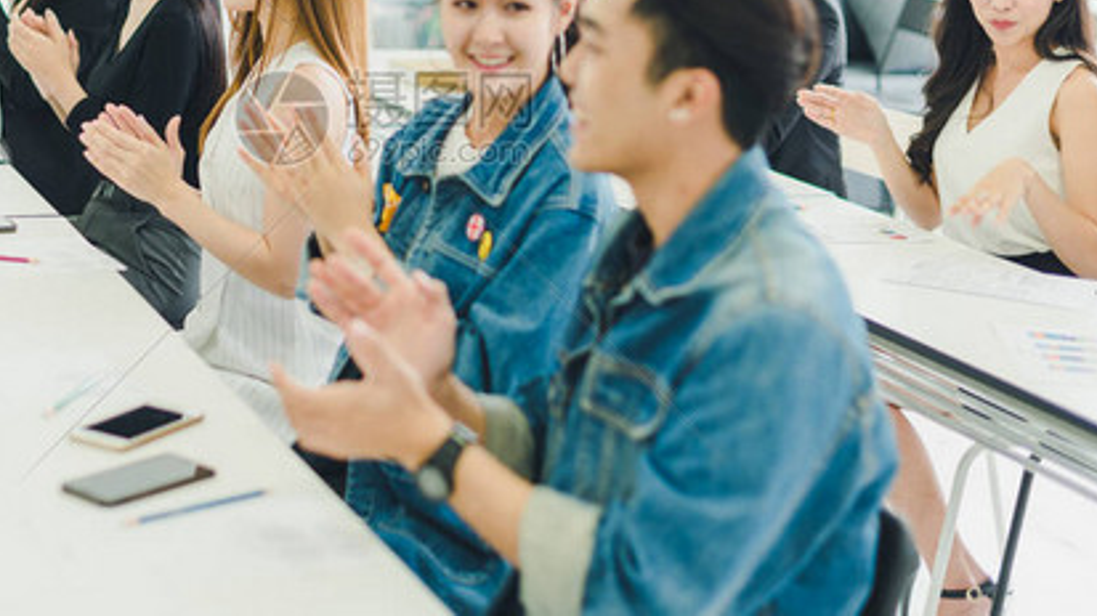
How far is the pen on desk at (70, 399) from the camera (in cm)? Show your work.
Edge pixels: (44, 415), (102, 377)
Actual size ≈ 7.5 cm
Size in the image = √((102 − 44)² + (415 − 377)²) = 69 px
Focal length ≈ 1580 px
Distance from the camera = focal length × actual size ÷ size in the image = 1580 × 7.5 ÷ 69 = 171.7 cm
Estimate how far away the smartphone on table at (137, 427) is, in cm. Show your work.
Edge pixels: (71, 435), (202, 416)
Actual size ≈ 13.3 cm
Size in the image = √((202 − 71)² + (435 − 416)²) = 132 px
Distance from the camera = focal length × actual size ÷ size in the image = 1580 × 13.3 ÷ 132 = 159.2 cm
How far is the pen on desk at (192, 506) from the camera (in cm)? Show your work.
Edge pixels: (134, 522), (266, 492)
Actual size ≈ 12.2 cm
Size in the image = √((266 − 134)² + (522 − 492)²) = 135 px
Distance from the camera = focal length × actual size ÷ size in the image = 1580 × 12.2 ÷ 135 = 142.8 cm
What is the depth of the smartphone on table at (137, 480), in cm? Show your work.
Edge pixels: (61, 489), (214, 470)
Actual size ≈ 14.3 cm
Size in the image = √((214 − 61)² + (489 − 470)²) = 154 px
Distance from the camera = focal length × actual size ÷ size in the image = 1580 × 14.3 ÷ 154 = 146.7 cm
